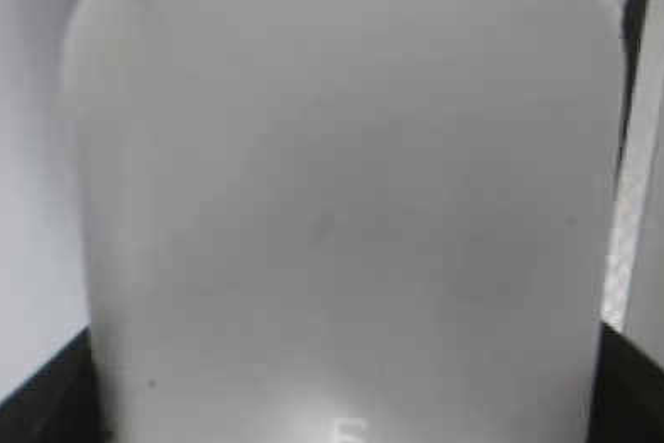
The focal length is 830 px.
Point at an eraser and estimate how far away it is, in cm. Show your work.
Position in the image: (340, 212)
Edge pixels: (88, 284), (600, 284)
Size in the image = 600 − 88 = 512 px
True size ≈ 6.0 cm
Depth = focal length × true size ÷ size in the image = 830 × 6.0 ÷ 512 = 9.7 cm
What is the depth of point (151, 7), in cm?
8.7
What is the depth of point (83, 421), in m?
0.094
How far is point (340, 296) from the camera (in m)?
0.097
